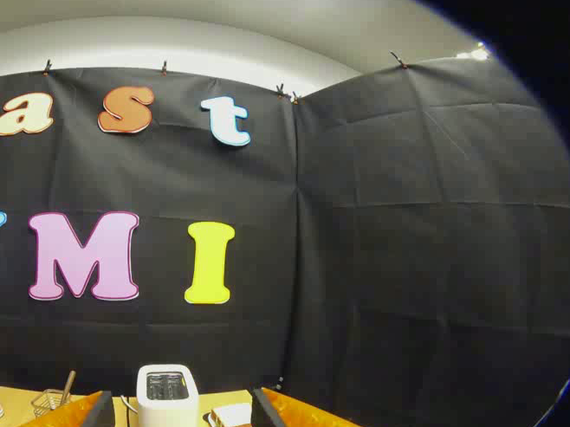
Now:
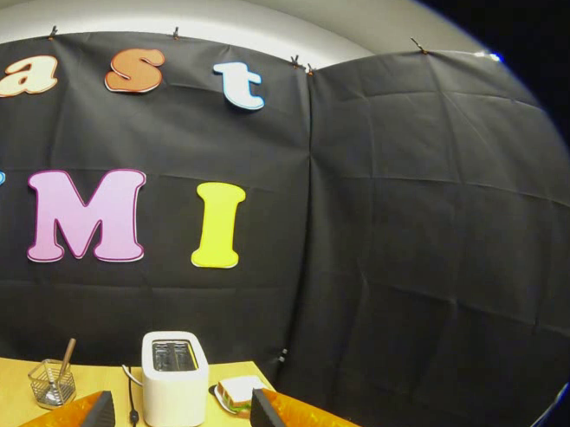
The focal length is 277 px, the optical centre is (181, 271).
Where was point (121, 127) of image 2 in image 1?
[115, 169]
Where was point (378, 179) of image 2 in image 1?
[362, 207]
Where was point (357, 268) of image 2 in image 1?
[345, 295]
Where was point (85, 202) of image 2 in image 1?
[82, 243]
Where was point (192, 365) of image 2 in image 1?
[185, 394]
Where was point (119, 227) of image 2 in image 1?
[115, 267]
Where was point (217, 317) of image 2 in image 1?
[211, 350]
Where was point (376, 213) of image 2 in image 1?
[361, 241]
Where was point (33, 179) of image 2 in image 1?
[33, 221]
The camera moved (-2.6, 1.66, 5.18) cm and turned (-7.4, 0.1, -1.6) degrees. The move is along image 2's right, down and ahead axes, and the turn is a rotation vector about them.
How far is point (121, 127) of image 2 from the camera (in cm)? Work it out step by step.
Match in image 1: (115, 169)
Lens distortion: too large to triangulate
Depth by eye ≈ 85.4 cm
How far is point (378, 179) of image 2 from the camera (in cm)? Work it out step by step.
Match in image 1: (362, 207)
Lens distortion: too large to triangulate
Depth by eye ≈ 77.2 cm
